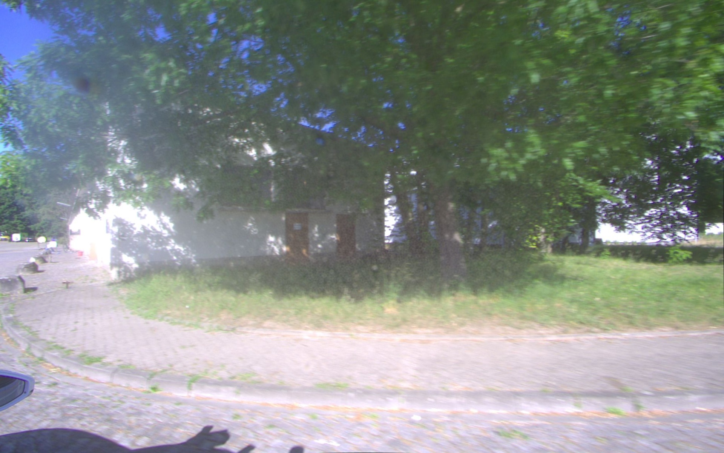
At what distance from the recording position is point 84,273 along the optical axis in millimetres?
12786

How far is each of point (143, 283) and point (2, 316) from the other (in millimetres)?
2274

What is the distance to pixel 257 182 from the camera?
233 inches

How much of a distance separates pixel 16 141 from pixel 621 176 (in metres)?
9.93

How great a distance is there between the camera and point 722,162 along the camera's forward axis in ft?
59.2

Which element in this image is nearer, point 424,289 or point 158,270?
point 424,289

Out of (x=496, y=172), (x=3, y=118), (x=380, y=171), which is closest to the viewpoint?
(x=496, y=172)

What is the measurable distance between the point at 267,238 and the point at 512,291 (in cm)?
837

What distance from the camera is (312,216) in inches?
543

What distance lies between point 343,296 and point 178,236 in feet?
21.7

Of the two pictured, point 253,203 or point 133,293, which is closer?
point 253,203

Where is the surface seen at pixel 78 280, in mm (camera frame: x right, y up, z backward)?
(-8226, -1319, -10742)

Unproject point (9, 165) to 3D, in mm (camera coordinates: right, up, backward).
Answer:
(-5903, 1083, -6197)

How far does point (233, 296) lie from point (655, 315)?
691 centimetres

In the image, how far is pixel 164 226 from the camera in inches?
422

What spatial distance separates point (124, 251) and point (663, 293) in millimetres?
12547

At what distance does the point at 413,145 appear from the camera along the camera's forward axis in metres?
6.29

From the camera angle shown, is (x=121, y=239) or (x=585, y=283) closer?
(x=585, y=283)

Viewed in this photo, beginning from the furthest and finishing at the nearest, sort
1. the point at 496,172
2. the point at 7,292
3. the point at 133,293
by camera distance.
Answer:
the point at 7,292 > the point at 133,293 > the point at 496,172

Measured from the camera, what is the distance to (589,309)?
19.3 feet

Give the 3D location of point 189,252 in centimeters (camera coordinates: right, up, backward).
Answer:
(-519, -55, -1113)

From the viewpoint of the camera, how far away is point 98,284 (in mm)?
9502

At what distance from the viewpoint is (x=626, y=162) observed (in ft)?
19.0
